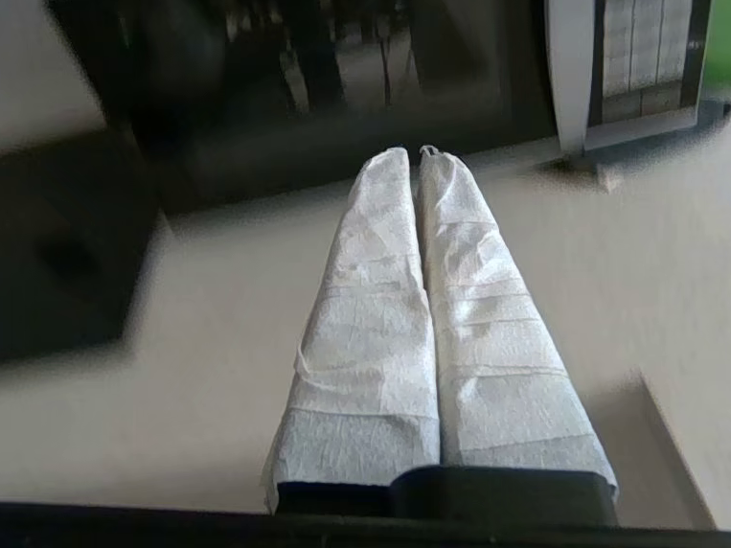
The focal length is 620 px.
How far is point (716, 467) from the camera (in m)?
0.35
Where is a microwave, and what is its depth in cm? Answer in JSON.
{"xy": [320, 10], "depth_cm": 46.8}
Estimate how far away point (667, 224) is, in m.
0.48
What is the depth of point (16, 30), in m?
0.91
